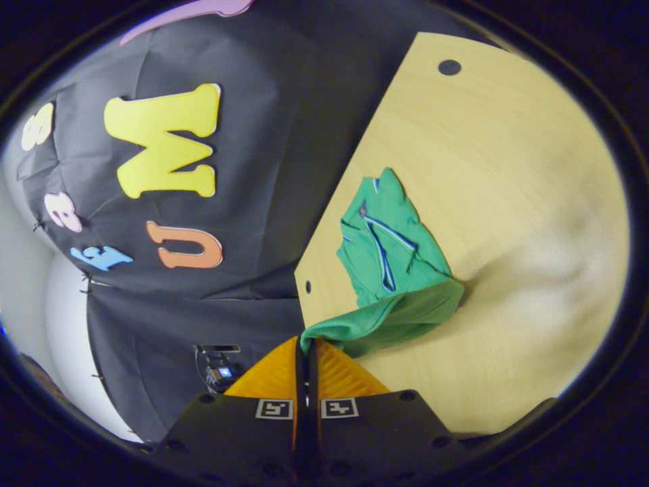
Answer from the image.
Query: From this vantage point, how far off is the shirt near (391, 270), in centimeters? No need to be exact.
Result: 38
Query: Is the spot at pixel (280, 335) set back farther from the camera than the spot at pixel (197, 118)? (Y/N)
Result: Y
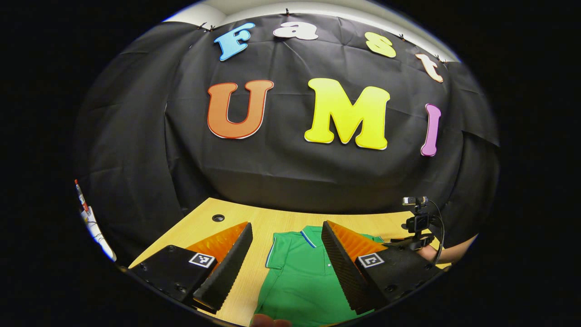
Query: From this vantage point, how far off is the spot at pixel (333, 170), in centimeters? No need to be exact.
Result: 54
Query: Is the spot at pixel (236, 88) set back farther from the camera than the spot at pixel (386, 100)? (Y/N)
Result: Y
